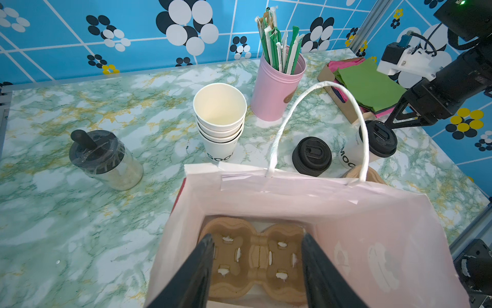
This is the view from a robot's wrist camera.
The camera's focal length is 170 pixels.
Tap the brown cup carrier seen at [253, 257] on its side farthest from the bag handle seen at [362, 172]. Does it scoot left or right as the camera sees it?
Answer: right
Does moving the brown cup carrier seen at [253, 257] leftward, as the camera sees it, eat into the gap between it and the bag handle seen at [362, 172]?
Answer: no
